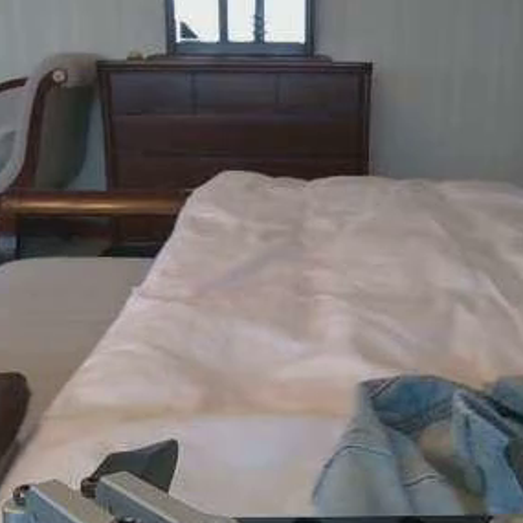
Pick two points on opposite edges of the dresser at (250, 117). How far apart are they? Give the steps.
Actual span: about 114.6 cm
Edges: (105, 127), (369, 109)
Span in pixels = sqrt((369 - 105)^2 + (127 - 109)^2) = 265 px
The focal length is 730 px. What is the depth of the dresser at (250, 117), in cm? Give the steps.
Depth = focal length * actual span / span in pixels = 730 * 114.6 / 265 = 315.7 cm
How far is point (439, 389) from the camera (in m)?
0.543
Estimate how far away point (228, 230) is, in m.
1.187
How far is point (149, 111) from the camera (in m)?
3.122
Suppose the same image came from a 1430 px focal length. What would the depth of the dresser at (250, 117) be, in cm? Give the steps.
Depth = focal length * actual span / span in pixels = 1430 * 114.6 / 265 = 618.4 cm
